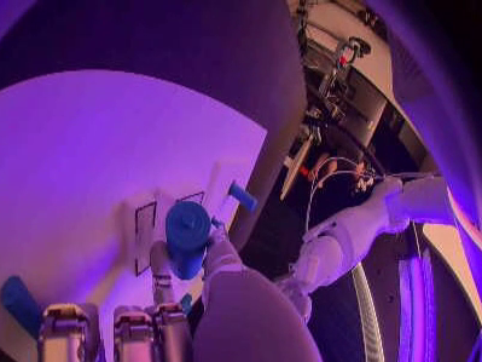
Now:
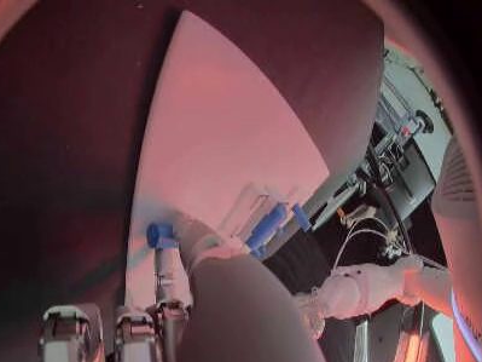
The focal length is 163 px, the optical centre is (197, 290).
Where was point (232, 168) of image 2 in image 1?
[67, 210]
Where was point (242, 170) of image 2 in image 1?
[87, 199]
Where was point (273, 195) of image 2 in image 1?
[167, 195]
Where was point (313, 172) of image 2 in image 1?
[237, 136]
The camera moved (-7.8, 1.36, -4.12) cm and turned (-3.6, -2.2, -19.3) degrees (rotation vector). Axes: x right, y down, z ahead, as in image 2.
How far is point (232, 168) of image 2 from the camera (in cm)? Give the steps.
Match in image 1: (67, 210)
Lens distortion: too large to triangulate
Depth ~ 10.8 cm
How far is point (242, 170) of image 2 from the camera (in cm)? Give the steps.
Match in image 1: (87, 199)
Lens distortion: too large to triangulate
Depth ~ 11.5 cm
